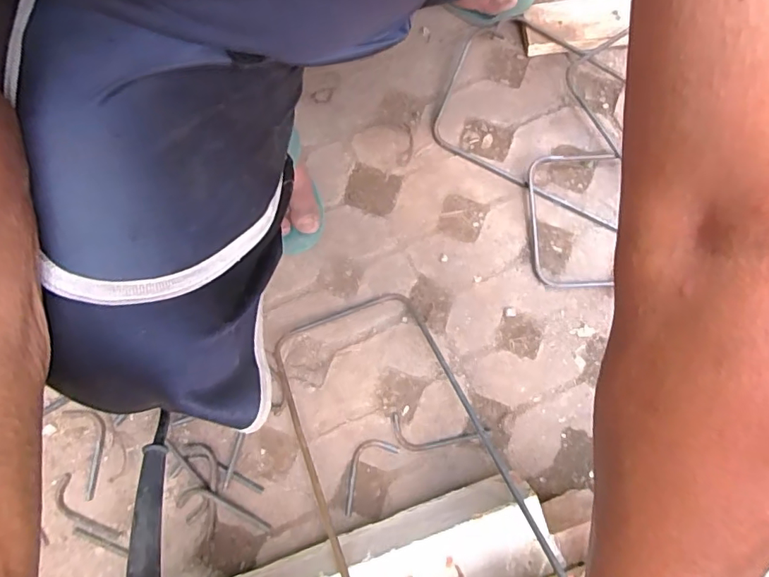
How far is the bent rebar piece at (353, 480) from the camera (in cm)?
54.0
